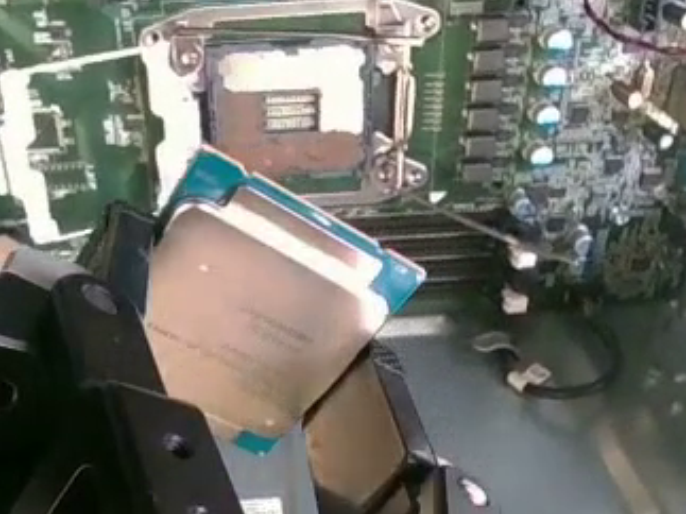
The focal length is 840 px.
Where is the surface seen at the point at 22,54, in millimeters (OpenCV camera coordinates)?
(-112, -71, 288)

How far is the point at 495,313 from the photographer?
0.366 meters

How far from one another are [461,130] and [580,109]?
0.043 metres

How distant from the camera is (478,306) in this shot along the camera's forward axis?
36.3 cm

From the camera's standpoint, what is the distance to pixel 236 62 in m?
0.297

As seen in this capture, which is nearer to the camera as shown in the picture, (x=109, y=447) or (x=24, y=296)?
(x=109, y=447)

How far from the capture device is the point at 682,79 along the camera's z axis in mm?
323

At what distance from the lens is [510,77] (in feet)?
1.039

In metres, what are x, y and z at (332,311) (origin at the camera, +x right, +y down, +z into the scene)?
(-0.002, 0.009, 0.145)

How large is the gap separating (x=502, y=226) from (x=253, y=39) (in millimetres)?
121

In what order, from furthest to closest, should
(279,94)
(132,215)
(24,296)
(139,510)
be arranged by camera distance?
(279,94), (132,215), (24,296), (139,510)

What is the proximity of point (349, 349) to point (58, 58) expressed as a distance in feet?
0.636

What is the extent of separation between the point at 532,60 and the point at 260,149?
0.100 meters

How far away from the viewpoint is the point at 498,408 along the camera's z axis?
1.039ft

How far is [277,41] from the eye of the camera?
0.975ft

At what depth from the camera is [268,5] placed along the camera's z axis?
292 millimetres

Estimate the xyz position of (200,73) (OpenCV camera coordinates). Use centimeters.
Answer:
(-5.0, -6.4, 29.8)

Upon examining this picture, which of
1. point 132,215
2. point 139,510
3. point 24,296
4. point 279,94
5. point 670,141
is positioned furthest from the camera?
point 670,141

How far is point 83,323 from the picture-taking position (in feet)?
0.332

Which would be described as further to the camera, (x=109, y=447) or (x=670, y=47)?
(x=670, y=47)

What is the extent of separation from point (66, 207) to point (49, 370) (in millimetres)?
233

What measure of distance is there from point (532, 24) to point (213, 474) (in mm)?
259

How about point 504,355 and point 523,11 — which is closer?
point 523,11
